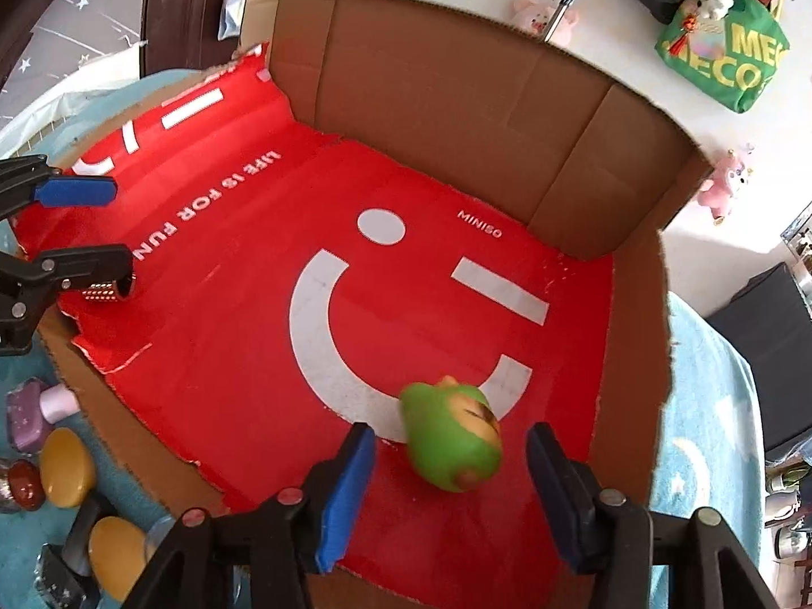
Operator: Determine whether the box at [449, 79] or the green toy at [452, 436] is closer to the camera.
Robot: The green toy
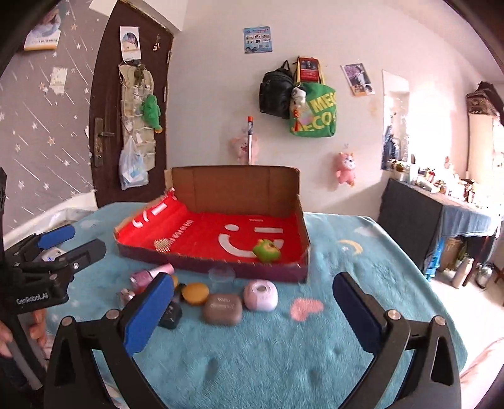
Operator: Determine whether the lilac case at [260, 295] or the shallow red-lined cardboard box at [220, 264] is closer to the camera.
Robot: The lilac case
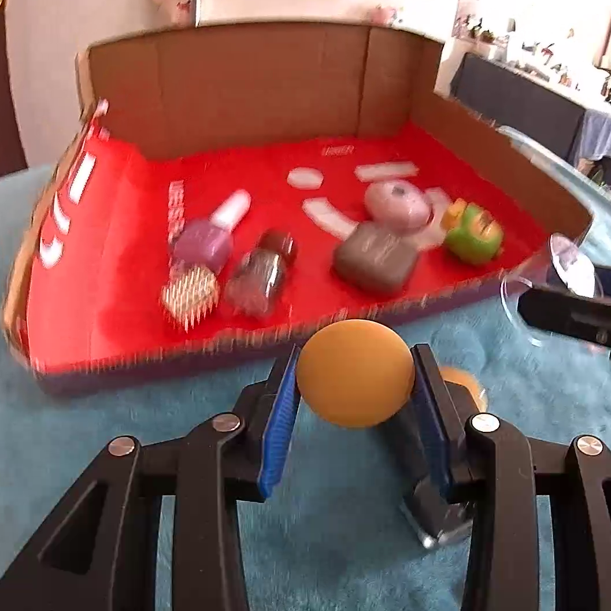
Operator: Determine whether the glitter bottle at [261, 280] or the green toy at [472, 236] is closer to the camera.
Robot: The glitter bottle
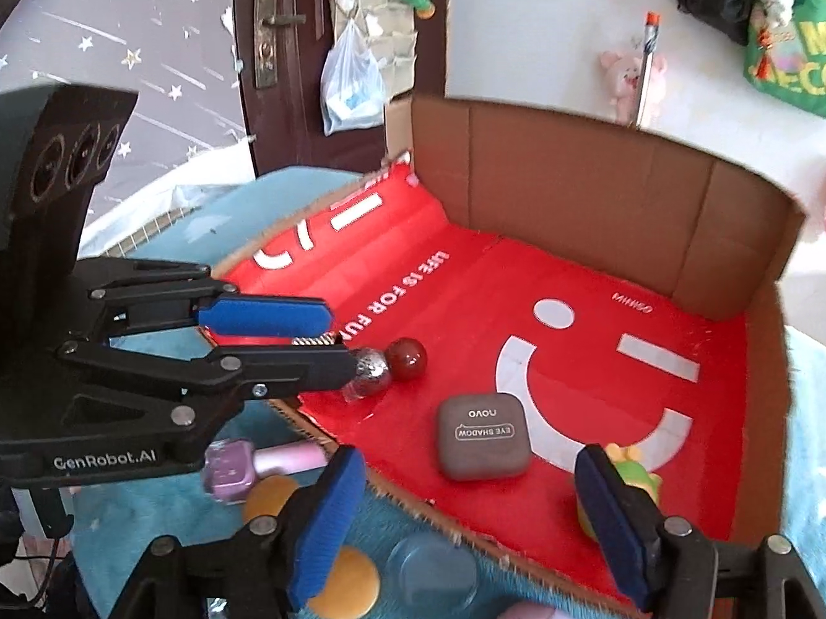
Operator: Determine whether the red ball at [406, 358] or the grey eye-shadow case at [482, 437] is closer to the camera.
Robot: The grey eye-shadow case
